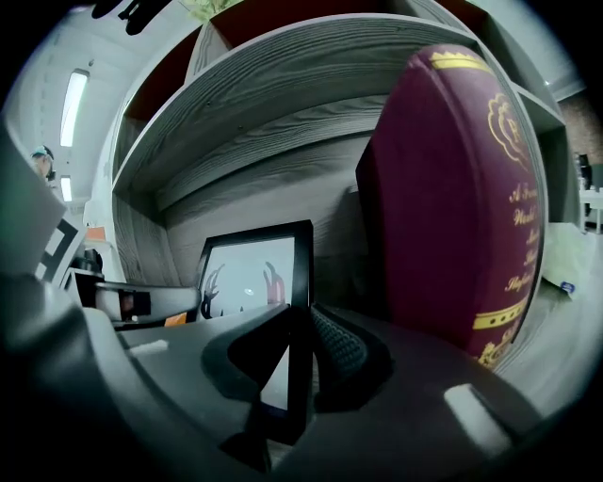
How far from the camera would you say the spot at (224, 166) is?
~0.20 metres

Please report the distance between the lens and the spot at (382, 143).
~0.06 metres

Pick the nearer of the spot at (248, 256) and the spot at (347, 157).
The spot at (248, 256)

Depth reading at the spot at (238, 225)?
~0.23 metres

If I drew a straight line from the spot at (216, 280) to the spot at (238, 225), how long would it be?
~0.11 metres

how much further is the spot at (309, 176) than the spot at (216, 280) from the cam
~0.05 metres

